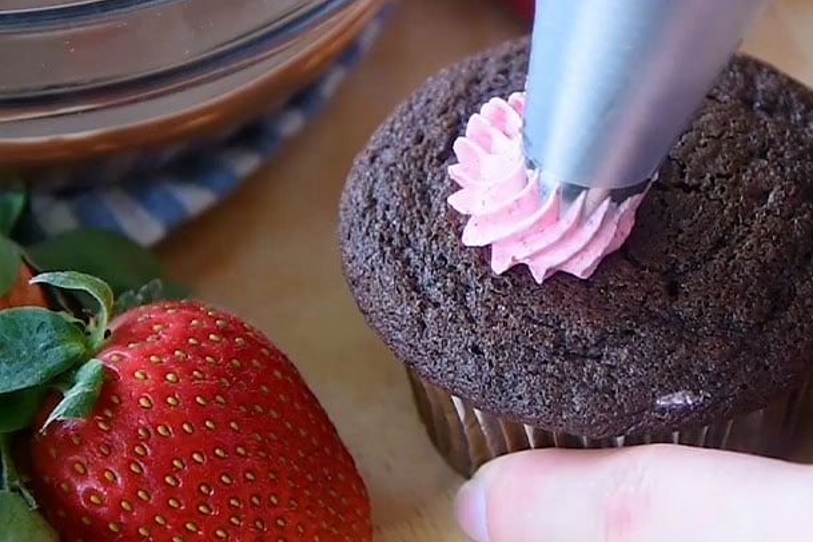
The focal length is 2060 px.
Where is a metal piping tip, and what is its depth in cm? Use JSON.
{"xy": [628, 52], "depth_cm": 22.9}
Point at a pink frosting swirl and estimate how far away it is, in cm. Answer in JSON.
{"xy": [525, 204], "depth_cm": 27.0}
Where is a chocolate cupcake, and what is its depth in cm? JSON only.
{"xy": [652, 301], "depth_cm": 27.4}
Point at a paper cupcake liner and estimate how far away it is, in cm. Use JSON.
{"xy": [506, 435], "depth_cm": 29.4}
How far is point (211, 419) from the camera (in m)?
0.270
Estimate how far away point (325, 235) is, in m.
0.332
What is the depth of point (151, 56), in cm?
29.3
